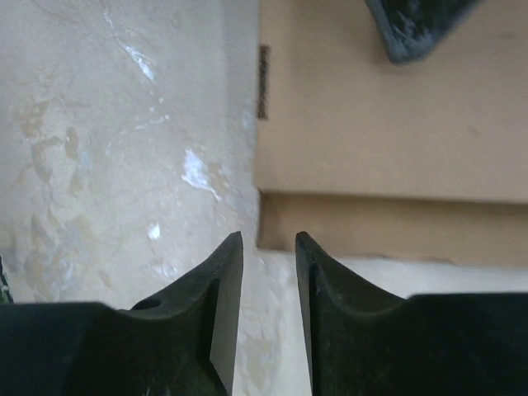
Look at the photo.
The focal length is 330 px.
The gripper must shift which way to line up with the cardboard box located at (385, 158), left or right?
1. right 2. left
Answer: 1
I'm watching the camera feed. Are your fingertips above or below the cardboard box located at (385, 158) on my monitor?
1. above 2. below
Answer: 2
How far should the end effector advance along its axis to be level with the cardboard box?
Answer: 19mm
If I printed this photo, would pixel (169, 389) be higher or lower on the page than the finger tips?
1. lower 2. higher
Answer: 1
